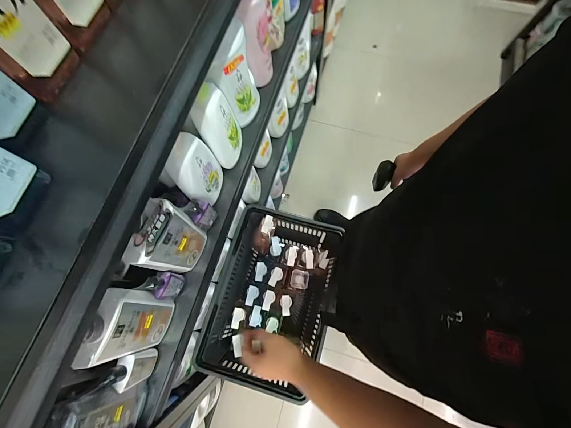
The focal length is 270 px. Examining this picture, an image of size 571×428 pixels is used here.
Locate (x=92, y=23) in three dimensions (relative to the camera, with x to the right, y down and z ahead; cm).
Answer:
(-21.6, -21.4, 30.5)

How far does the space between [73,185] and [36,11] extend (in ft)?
0.53

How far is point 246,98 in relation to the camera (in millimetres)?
599

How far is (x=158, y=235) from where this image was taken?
404mm

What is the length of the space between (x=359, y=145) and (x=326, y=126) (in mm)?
299

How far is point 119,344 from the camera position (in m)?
0.40

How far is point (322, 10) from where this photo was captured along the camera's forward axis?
3.641 feet

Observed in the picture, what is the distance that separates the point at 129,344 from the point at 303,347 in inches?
22.57

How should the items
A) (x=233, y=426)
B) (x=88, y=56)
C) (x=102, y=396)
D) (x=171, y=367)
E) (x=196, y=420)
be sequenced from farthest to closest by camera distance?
(x=233, y=426), (x=196, y=420), (x=171, y=367), (x=102, y=396), (x=88, y=56)

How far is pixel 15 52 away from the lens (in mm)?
244

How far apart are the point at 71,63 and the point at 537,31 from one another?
87.14 inches

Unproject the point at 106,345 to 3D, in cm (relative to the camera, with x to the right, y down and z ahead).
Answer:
(-24.7, 18.2, 37.6)

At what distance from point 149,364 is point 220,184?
36.9 centimetres

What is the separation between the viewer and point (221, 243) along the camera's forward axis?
2.004ft

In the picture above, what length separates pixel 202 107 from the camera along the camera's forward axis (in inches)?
18.98

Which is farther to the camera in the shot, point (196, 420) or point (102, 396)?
point (196, 420)

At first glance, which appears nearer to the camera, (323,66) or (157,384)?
(157,384)

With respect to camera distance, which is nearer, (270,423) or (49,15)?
(49,15)

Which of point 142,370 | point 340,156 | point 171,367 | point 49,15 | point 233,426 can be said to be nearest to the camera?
point 49,15

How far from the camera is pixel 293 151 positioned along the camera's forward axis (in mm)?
1498

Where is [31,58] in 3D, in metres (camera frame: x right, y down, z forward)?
(-0.239, -0.146, 0.256)

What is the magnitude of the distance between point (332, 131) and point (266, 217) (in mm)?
1143

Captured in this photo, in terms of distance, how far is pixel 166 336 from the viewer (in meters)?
0.54
